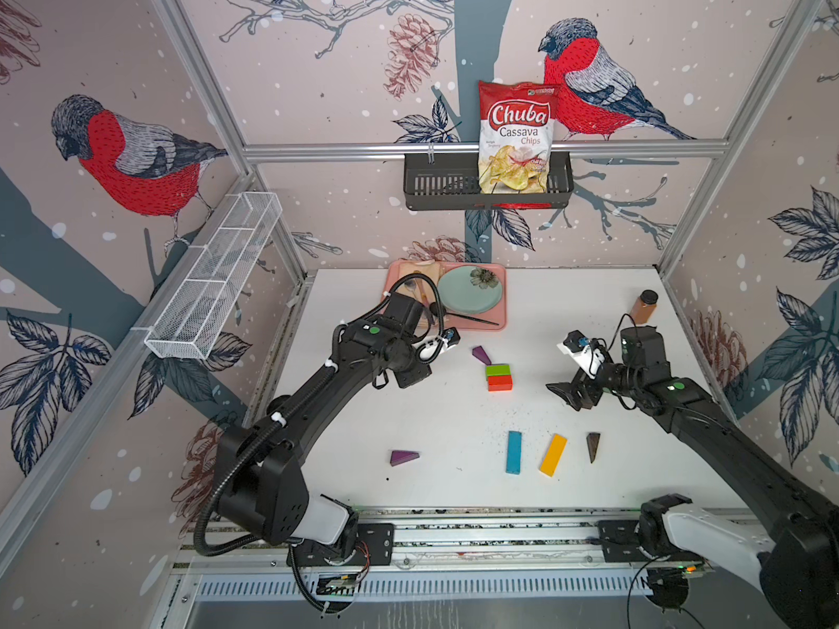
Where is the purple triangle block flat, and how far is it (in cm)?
(398, 457), 83.6 cm
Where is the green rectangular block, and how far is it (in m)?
(491, 370), 0.983 m
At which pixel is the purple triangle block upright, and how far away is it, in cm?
(478, 351), 100.7 cm
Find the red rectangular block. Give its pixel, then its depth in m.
(504, 383), 0.939 m
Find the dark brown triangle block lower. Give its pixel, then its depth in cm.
(593, 438), 85.9 cm
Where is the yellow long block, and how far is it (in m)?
(551, 460), 0.852 m
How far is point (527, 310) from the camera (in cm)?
111.8
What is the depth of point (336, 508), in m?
0.623
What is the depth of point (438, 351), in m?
0.720
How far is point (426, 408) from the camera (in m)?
0.938
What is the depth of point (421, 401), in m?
0.945
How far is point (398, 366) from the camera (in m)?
0.689
